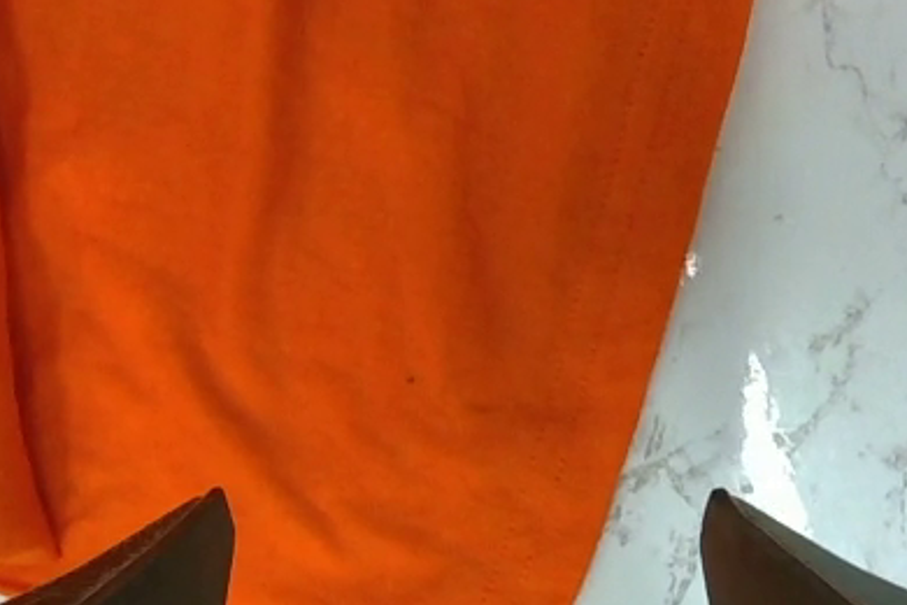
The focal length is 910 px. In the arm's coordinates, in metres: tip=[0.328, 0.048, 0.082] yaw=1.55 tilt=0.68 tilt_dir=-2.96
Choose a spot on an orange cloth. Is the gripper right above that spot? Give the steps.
Orange cloth: at (352, 112)
Going straight down, the gripper lands at: (512, 422)
Offset right in the image: about -0.036 m
Offset up in the image: about 0.071 m
Image right, in the arm's axes = (cos(yaw), sin(yaw)) = (cos(1.55), sin(1.55)) = (0.021, 1.000)
Image up, in the arm's axes = (-sin(yaw), cos(yaw)) = (-1.000, 0.021)
Move = offset right * image right + offset up * image up = -0.036 * (0.021, 1.000) + 0.071 * (-1.000, 0.021) = (-0.072, -0.035) m
New position = tip + move = (0.328, 0.048) + (-0.072, -0.035) = (0.256, 0.013) m
Length of the move = sqrt((-0.072)^2 + (-0.035)^2) = 0.080 m
Lined up (within 0.02 m)? 0.080 >= 0.02, so no
